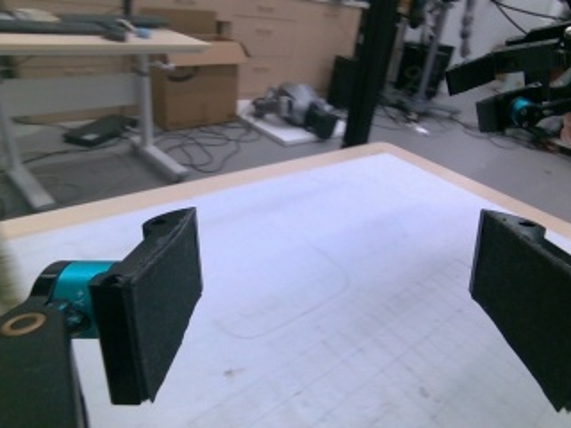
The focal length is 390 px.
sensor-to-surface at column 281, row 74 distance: 10.4 feet
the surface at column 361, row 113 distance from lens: 5.0 feet
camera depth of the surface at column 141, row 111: 6.3 feet
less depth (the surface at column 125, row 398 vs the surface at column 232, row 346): the surface at column 125, row 398
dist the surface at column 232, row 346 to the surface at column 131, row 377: 0.8 feet
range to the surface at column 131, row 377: 0.2 feet
